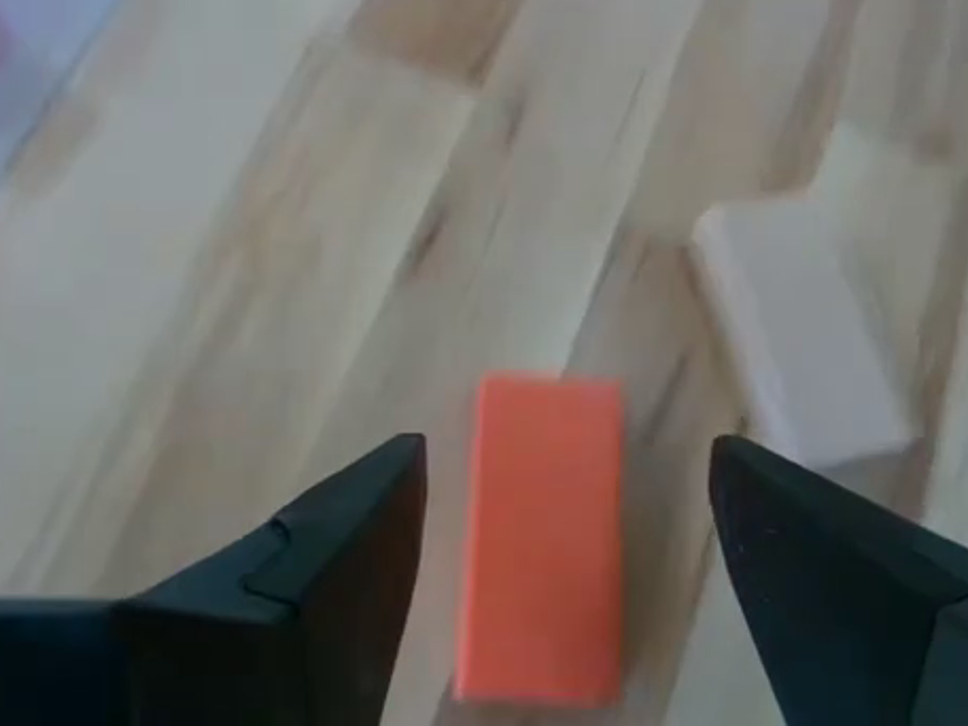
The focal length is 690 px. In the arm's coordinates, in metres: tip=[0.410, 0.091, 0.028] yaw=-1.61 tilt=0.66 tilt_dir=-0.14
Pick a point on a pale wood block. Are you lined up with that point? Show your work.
Pale wood block: pixel (801, 332)
Spot straight below the gripper: (561, 488)
Error right in the image ≈ 0.057 m
Error up in the image ≈ 0.036 m
Image right, in the arm's axes = (cos(yaw), sin(yaw)) = (cos(-1.61), sin(-1.61)) = (-0.039, -0.999)
Image up, in the arm's axes = (-sin(yaw), cos(yaw)) = (0.999, -0.039)
Move = error right * image right + error up * image up = 0.057 * (-0.039, -0.999) + 0.036 * (0.999, -0.039) = (0.034, -0.058) m
New position = tip + move = (0.410, 0.091) + (0.034, -0.058) = (0.444, 0.033) m
Distance to move = sqrt(0.034^2 + (-0.058)^2) = 0.067 m
Lined up (within 0.02 m)? 0.067 >= 0.02, so no
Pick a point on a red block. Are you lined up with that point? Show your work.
Red block: pixel (546, 536)
Spot straight below the gripper: (561, 488)
Error right in the image ≈ -0.004 m
Error up in the image ≈ -0.009 m
Image right, in the arm's axes = (cos(yaw), sin(yaw)) = (cos(-1.61), sin(-1.61)) = (-0.039, -0.999)
Image up, in the arm's axes = (-sin(yaw), cos(yaw)) = (0.999, -0.039)
Move = error right * image right + error up * image up = -0.004 * (-0.039, -0.999) + (-0.009) * (0.999, -0.039) = (-0.009, 0.004) m
New position = tip + move = (0.410, 0.091) + (-0.009, 0.004) = (0.401, 0.095) m
Distance to move = sqrt((-0.009)^2 + 0.004^2) = 0.010 m
Lined up (within 0.02 m)? 0.010 < 0.02, so yes
